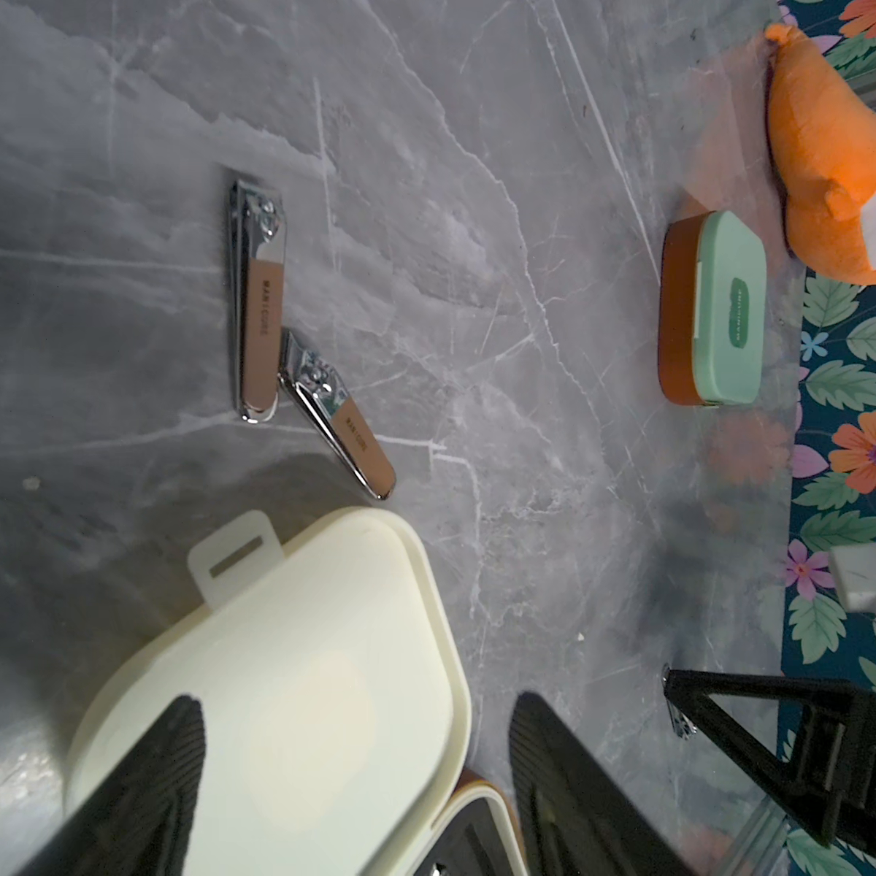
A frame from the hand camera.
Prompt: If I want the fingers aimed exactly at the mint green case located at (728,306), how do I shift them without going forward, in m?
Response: 0.225 meters right, 0.021 meters up.

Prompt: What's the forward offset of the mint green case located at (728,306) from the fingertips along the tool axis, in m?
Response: 0.243 meters.

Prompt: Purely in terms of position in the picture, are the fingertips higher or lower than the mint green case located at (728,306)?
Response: Lower.

